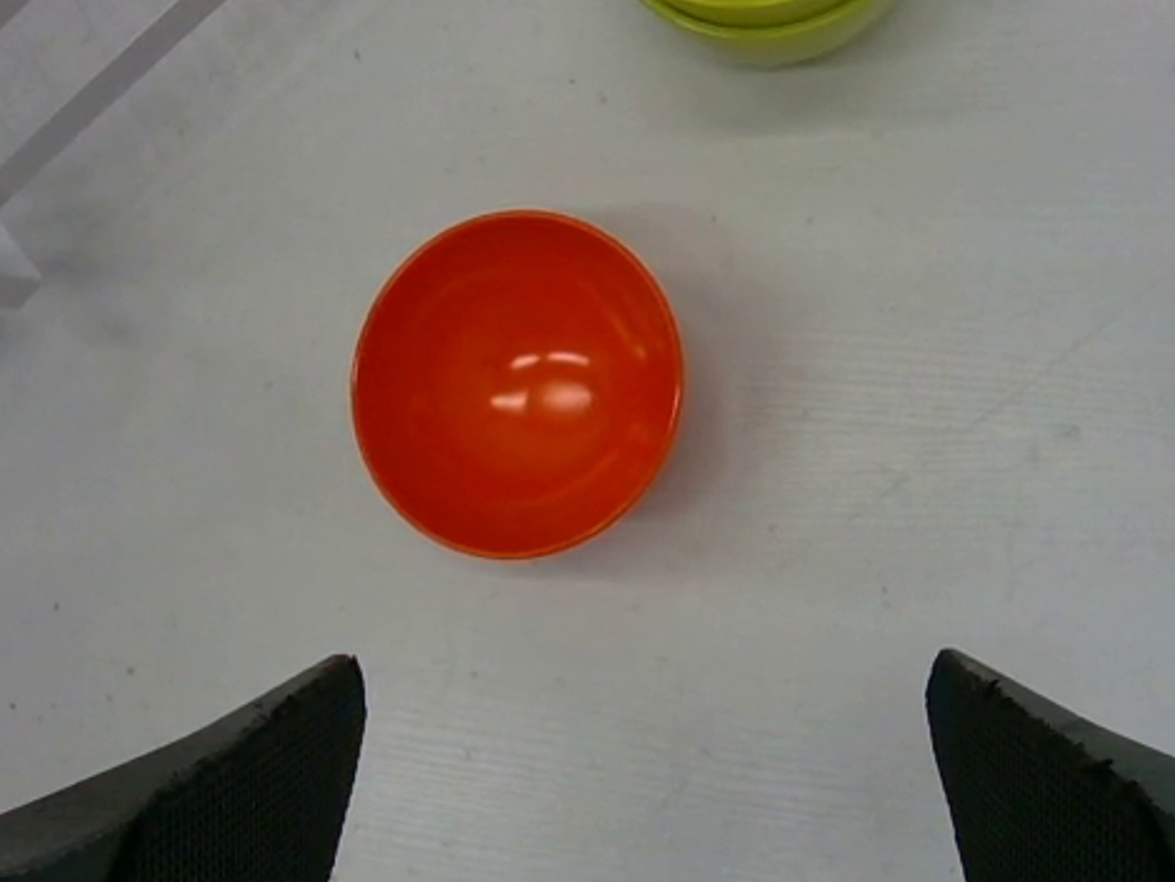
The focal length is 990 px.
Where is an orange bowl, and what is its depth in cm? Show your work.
Pixel: (521, 361)
Opposite edges: (395, 507), (639, 264)
Apparent size = √((639 - 395)² + (507 - 264)²) = 344 px
True size ≈ 11.2 cm
Depth = focal length · true size / apparent size = 990 · 11.2 / 344 = 32.2 cm
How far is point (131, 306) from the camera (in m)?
0.415
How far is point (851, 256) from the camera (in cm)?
34.7
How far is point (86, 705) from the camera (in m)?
0.415
